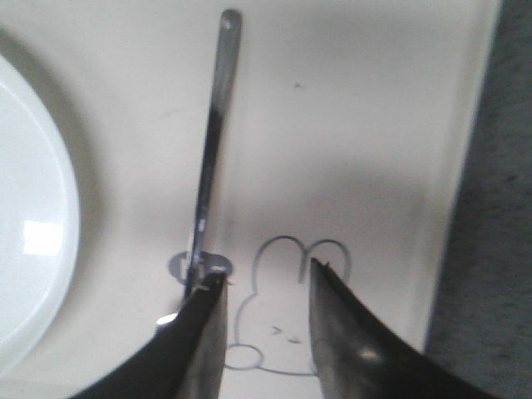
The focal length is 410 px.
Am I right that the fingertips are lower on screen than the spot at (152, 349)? No.
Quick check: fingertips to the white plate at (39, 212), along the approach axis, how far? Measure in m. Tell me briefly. Something like 0.080 m.
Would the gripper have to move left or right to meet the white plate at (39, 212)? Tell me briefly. Left, that's it.
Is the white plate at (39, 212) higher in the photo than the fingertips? Yes.
